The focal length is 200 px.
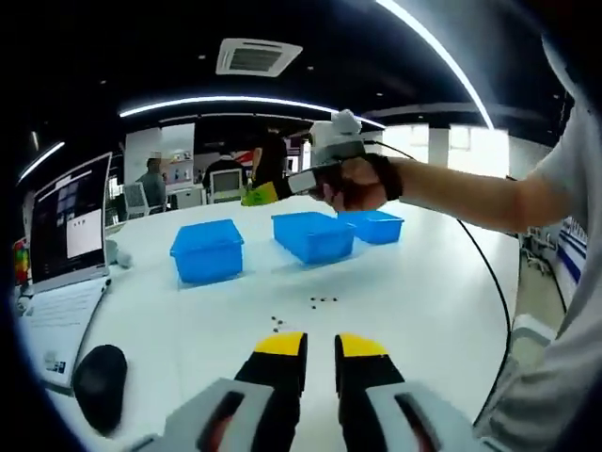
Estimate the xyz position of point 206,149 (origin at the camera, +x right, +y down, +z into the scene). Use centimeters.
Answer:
(-275.2, -240.0, 404.2)

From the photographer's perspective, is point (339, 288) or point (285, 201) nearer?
point (339, 288)

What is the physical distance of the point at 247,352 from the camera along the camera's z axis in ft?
0.529

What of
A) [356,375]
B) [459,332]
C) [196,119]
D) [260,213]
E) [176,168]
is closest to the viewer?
[356,375]

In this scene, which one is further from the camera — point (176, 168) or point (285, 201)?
point (176, 168)

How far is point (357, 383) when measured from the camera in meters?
0.061

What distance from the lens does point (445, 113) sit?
3.020 meters

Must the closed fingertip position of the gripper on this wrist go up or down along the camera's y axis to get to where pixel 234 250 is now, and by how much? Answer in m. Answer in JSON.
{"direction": "up", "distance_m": 0.041}

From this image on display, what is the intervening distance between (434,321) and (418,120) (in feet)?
17.668

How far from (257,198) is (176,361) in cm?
21.3

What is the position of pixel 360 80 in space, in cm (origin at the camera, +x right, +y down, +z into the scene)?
(78.1, -281.3, 247.6)

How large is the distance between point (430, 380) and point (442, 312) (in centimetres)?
11.6

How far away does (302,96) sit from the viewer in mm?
3250

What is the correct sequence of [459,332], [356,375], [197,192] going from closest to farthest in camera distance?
[356,375]
[459,332]
[197,192]

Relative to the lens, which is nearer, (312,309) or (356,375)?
(356,375)

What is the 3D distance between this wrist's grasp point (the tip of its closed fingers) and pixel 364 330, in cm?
10.0

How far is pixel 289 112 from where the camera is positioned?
4219 mm

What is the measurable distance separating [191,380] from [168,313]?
113mm

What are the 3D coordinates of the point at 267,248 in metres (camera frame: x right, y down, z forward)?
(-0.101, 0.008, 0.410)

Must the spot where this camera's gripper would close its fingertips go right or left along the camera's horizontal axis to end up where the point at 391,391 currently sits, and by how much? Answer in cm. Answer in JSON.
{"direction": "right", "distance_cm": 3.0}

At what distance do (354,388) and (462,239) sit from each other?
0.647 metres

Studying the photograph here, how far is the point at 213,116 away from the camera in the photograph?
356.9cm

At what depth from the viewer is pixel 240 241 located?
0.287m

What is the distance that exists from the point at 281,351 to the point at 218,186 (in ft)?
8.829

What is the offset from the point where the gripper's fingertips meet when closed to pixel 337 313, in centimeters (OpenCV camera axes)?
(2.9, 3.1, 10.0)

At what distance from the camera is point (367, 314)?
0.221m

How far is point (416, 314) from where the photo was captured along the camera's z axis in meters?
0.216
